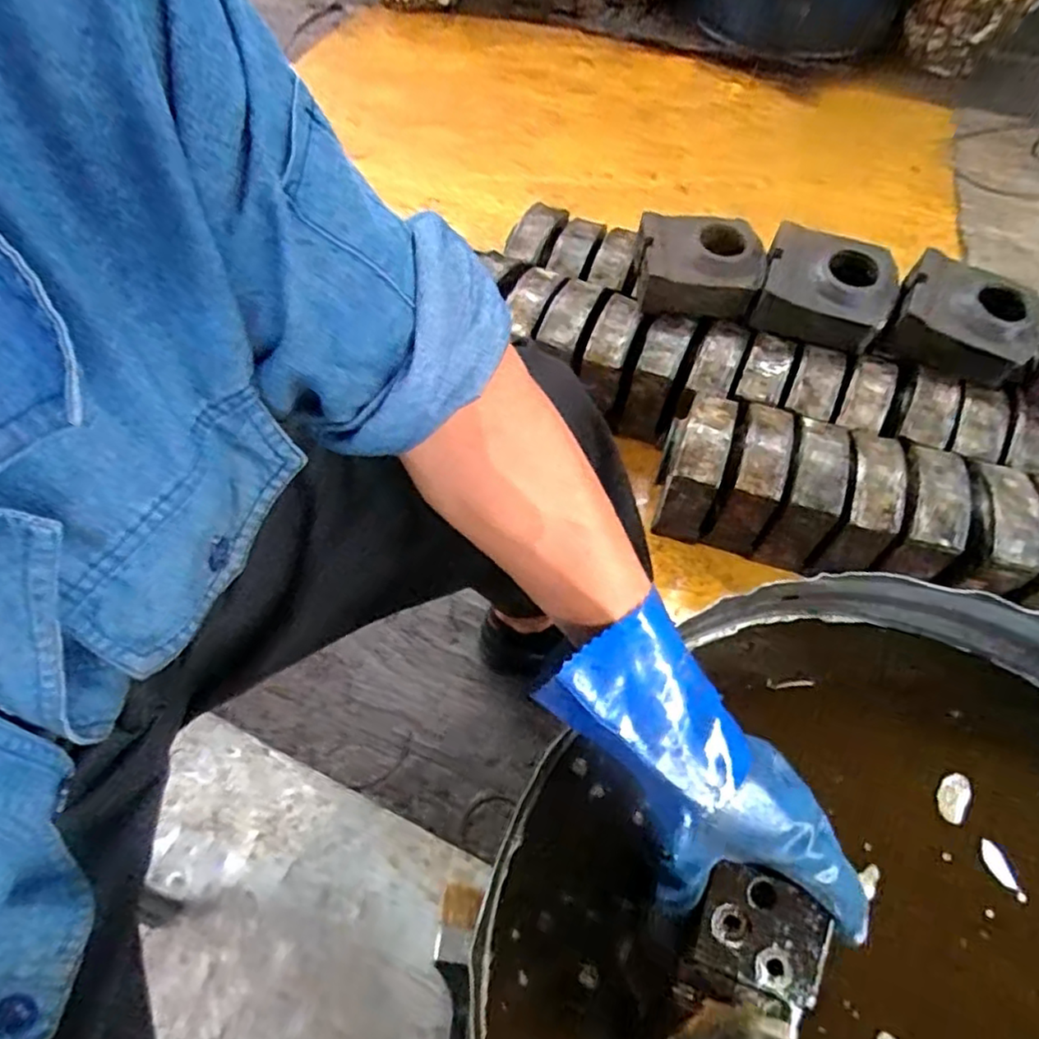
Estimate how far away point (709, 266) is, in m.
0.97
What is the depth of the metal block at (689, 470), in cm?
96.1
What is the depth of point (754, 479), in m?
0.91
